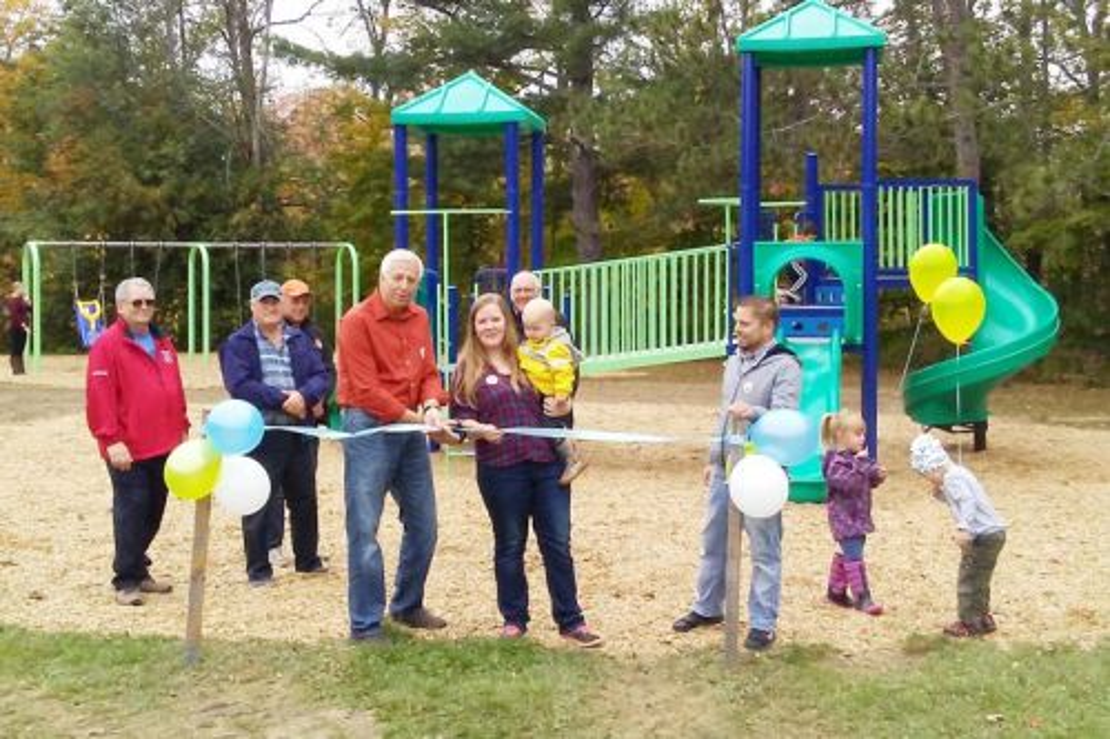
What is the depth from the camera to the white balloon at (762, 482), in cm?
510.9
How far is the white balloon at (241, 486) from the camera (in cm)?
564.8
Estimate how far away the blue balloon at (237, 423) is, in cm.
557.8
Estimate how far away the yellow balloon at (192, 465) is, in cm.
556.2
